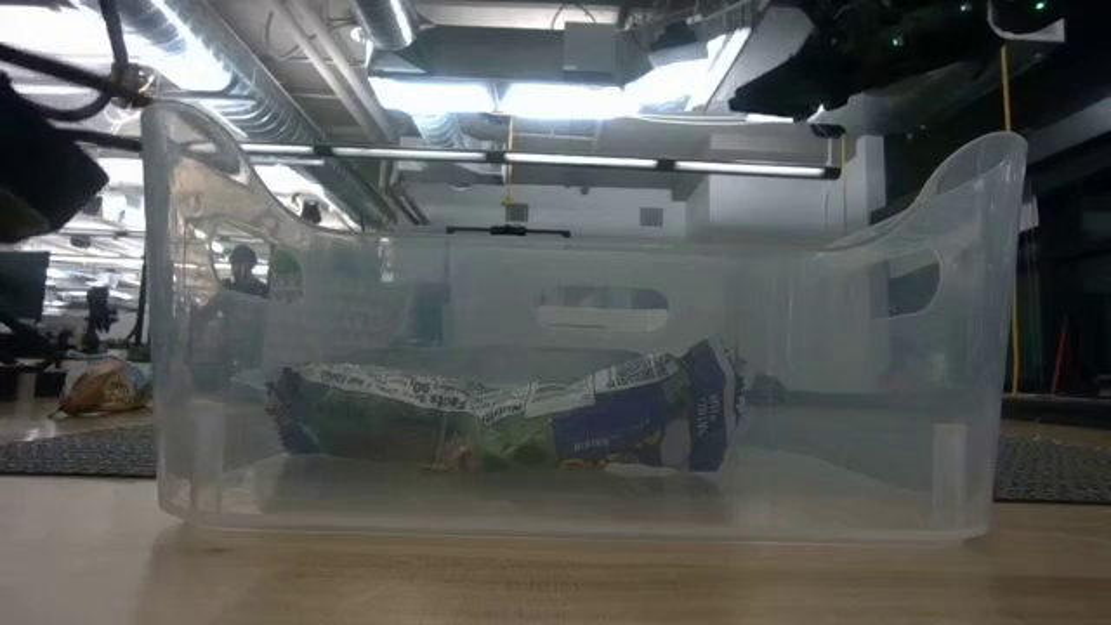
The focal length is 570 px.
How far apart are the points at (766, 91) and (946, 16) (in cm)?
15.5
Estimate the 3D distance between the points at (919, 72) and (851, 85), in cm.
11.0
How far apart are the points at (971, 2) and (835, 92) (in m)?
0.12
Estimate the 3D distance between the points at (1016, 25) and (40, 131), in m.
0.66
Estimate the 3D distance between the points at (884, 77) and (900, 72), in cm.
1.2
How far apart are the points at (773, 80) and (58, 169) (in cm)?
49.6
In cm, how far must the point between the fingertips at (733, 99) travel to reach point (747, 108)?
2.4
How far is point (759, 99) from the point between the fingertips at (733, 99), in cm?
3.2
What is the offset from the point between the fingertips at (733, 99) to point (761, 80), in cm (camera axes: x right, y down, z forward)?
1.5, -0.6, -3.0
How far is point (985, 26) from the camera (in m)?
0.47
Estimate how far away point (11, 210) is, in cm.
21.5
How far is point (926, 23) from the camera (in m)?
0.48
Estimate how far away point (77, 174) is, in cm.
21.9
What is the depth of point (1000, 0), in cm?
45.9
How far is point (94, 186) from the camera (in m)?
0.23
